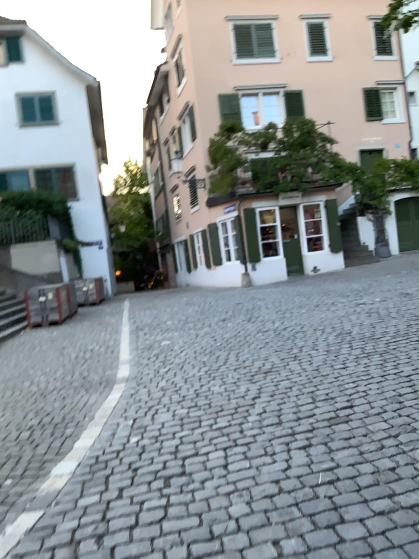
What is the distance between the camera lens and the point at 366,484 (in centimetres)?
253

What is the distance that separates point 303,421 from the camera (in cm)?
347

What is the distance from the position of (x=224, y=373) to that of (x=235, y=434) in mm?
1551

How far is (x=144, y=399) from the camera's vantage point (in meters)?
4.50

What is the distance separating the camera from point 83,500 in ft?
9.09

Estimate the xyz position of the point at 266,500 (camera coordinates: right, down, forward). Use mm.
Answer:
(307, 1203, 2494)

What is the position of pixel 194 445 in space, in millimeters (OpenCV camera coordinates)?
(-101, 1216, 3320)

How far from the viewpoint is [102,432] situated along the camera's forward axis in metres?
3.84

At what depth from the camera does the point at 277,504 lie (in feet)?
8.00

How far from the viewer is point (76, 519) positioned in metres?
2.55

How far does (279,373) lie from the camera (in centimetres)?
468

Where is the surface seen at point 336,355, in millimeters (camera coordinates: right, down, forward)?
(1343, 869, 4945)

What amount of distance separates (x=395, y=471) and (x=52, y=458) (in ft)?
7.75

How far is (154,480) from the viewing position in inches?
114
